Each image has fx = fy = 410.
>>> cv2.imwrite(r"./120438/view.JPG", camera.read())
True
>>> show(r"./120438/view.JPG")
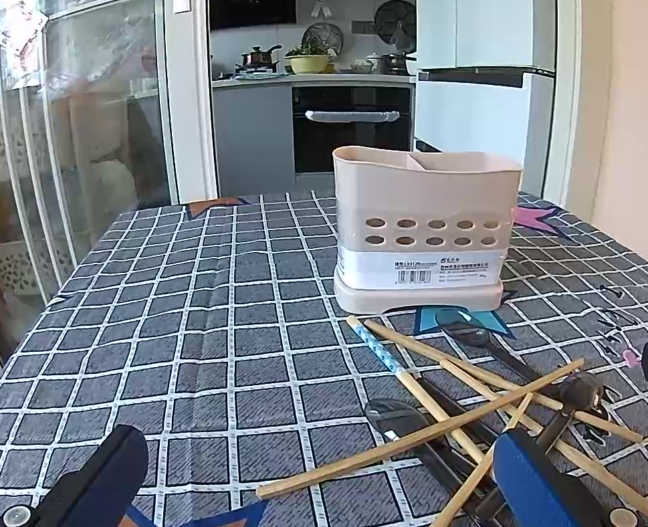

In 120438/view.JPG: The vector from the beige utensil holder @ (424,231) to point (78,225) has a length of 68.3 centimeters.
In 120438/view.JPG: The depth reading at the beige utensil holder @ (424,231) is 32.3 centimeters.
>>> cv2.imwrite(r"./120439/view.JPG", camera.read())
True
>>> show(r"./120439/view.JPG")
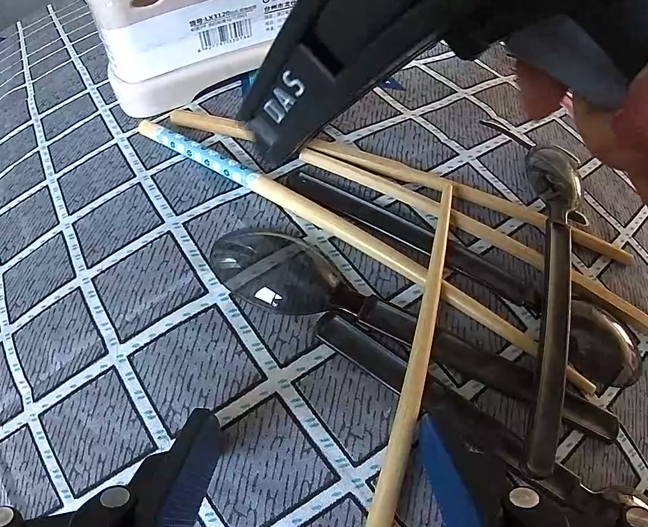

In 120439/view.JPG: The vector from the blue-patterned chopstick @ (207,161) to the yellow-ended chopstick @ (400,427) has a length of 13.3 centimeters.
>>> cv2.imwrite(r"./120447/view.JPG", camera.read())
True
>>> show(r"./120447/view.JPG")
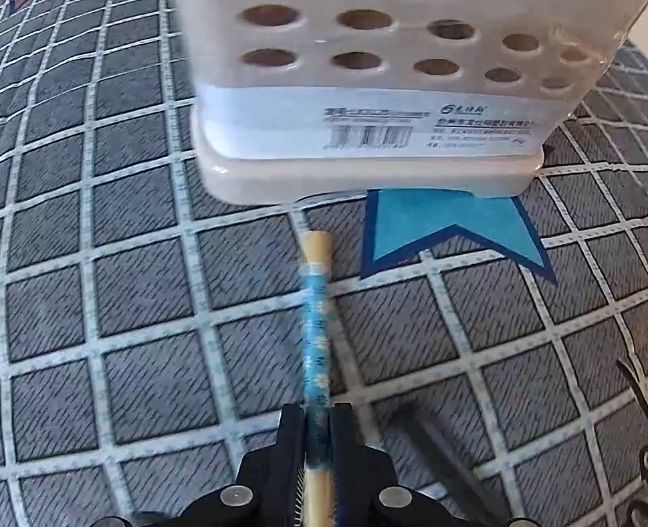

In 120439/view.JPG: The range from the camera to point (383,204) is 16.5 centimeters.
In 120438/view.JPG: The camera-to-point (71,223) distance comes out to 69.3 centimeters.
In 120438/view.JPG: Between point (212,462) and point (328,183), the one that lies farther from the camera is point (328,183).
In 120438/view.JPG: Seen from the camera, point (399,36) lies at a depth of 227.9 centimeters.
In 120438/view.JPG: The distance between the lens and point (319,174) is 211.7 centimeters.
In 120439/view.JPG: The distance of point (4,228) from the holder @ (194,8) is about 14.4 centimeters.
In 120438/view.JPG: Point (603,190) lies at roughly 62.0 centimeters from the camera.
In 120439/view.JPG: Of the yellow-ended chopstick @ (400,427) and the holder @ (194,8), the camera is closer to the yellow-ended chopstick.
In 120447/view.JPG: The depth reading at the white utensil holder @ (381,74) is 11.3 centimeters.
